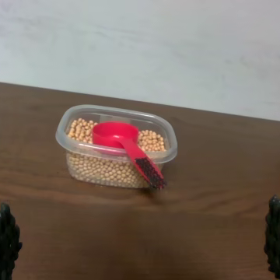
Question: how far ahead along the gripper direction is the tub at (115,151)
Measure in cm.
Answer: 19.6 centimetres

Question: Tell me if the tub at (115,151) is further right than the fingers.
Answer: no

